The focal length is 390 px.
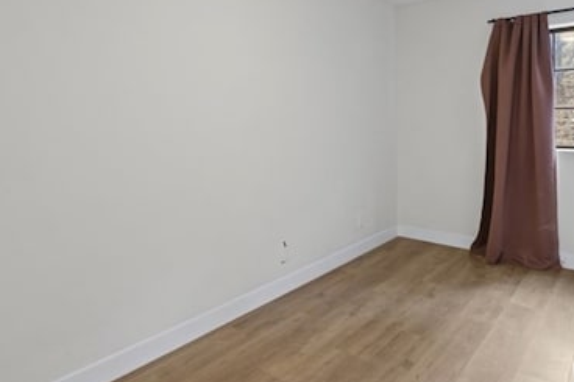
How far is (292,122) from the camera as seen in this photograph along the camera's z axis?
2.95 meters

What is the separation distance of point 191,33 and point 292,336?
1910 mm

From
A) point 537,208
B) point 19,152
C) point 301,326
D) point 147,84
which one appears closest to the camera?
point 19,152

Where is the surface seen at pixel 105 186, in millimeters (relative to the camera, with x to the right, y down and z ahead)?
(-904, -34, 1903)

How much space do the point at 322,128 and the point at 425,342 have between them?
5.59 ft

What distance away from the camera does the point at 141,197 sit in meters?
2.06

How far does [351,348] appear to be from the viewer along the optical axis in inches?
93.6

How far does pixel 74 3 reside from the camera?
166cm

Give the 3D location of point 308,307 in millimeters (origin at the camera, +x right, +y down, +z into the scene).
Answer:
(138, 786, 2839)

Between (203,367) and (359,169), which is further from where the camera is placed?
(359,169)

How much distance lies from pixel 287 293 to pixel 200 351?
89 centimetres

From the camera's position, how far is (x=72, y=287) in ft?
6.06

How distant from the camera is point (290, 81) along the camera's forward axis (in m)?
2.89

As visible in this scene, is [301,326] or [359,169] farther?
[359,169]

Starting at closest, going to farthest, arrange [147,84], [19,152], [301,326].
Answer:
[19,152] → [147,84] → [301,326]

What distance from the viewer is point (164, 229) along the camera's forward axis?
2191 mm

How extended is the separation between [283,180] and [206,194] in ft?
2.36

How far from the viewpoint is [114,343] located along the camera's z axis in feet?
6.69

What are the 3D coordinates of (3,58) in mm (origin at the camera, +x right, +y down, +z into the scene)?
(-1175, -552, 1502)

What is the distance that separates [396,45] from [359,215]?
1.93m

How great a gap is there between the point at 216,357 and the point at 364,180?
7.25 feet

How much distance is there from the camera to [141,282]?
2111mm
